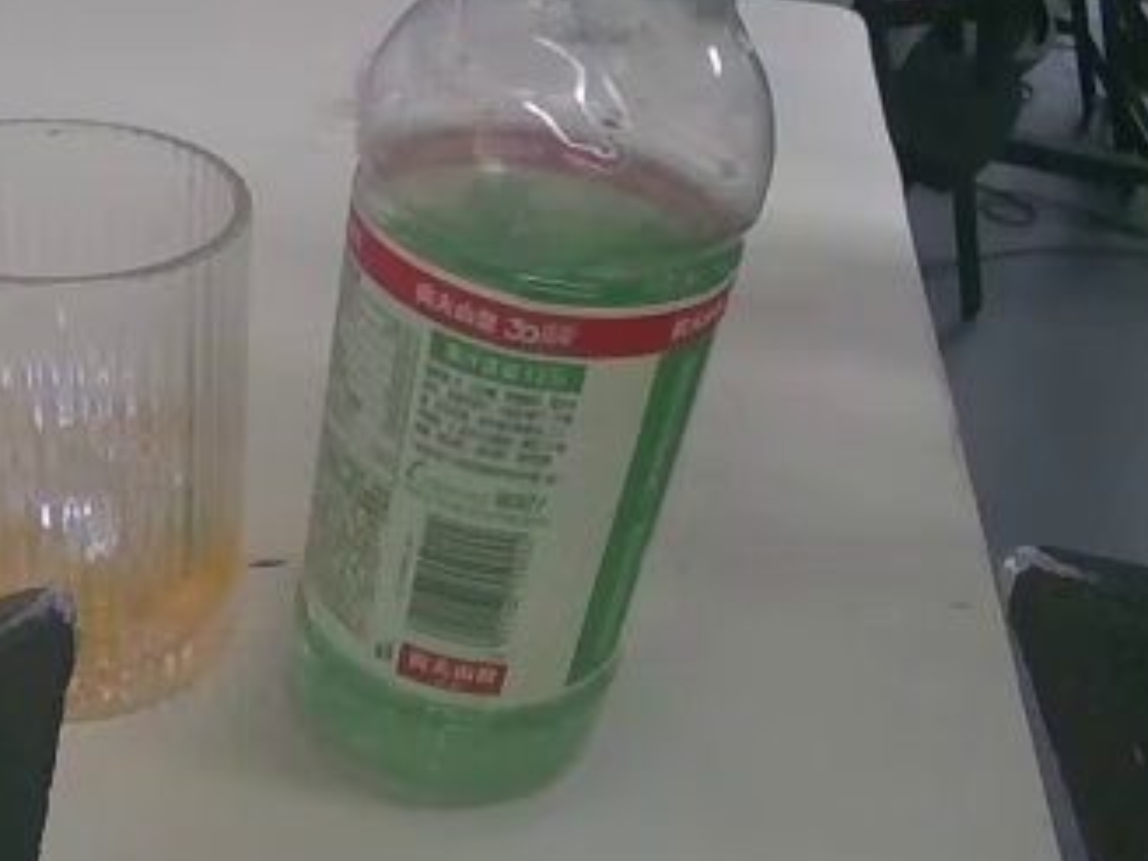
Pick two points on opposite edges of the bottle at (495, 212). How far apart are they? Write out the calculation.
Physical span: about 5.6 cm
Edges: (355, 195), (741, 243)
Span in pixels = sqrt((741 - 355)^2 + (243 - 195)^2) = 389 px
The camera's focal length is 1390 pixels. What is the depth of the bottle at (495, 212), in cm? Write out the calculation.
Depth = focal length * physical span / span in pixels = 1390 * 5.6 / 389 = 20.0 cm
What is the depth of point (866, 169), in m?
0.51
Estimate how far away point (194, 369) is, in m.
0.24
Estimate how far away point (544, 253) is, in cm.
19.0
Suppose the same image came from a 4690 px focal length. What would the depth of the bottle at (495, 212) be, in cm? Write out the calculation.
Depth = focal length * physical span / span in pixels = 4690 * 5.6 / 389 = 67.5 cm
